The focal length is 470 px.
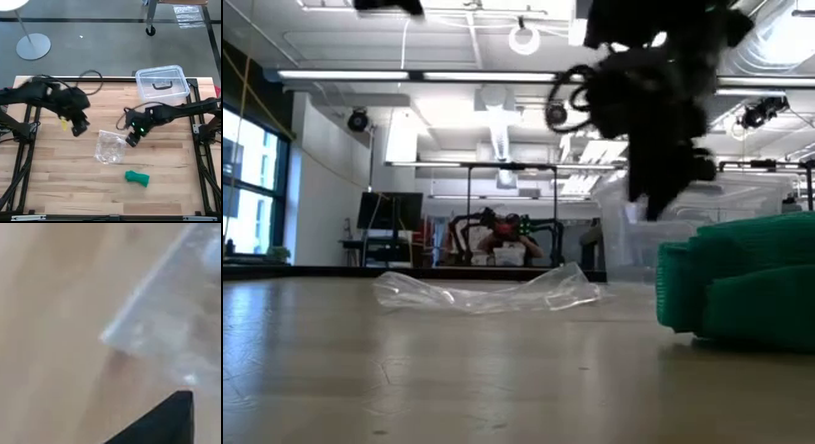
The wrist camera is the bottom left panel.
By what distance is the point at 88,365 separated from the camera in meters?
0.394

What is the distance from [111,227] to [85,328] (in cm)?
8.9

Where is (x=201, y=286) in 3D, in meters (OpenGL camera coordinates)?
(0.080, 0.041, -0.399)

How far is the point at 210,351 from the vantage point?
392mm

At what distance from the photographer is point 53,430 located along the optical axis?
388mm

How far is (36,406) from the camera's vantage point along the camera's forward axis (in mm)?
391

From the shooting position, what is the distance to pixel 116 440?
7.5 centimetres

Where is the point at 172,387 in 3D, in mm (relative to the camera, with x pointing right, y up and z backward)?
(53, -45, -390)

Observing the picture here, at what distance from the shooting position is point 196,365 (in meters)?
0.391

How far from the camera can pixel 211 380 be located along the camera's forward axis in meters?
0.389

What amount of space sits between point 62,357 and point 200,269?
0.138 meters

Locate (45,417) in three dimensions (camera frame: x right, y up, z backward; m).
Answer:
(-0.049, -0.066, -0.390)

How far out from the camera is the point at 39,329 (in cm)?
39.8

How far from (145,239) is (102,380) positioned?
12.6 cm

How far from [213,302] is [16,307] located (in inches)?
6.38

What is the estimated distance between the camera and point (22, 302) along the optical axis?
0.401 meters

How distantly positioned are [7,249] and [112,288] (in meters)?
0.090
